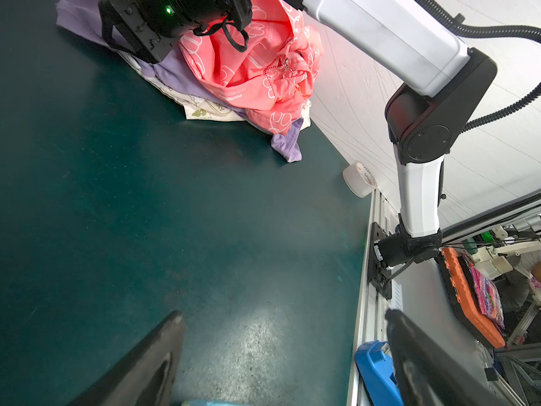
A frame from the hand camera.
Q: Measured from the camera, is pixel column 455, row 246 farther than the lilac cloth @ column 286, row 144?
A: Yes
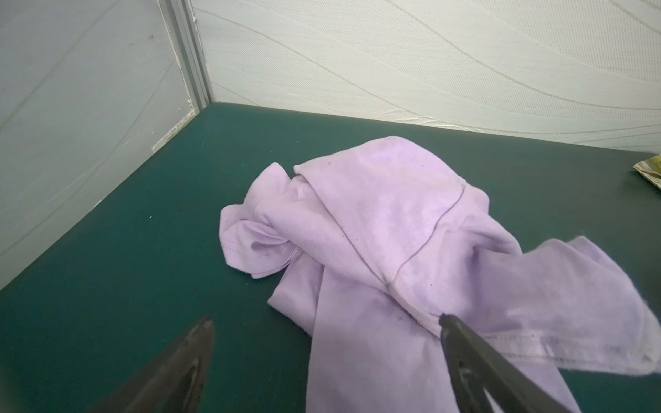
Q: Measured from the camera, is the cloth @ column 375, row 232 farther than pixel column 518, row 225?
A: No
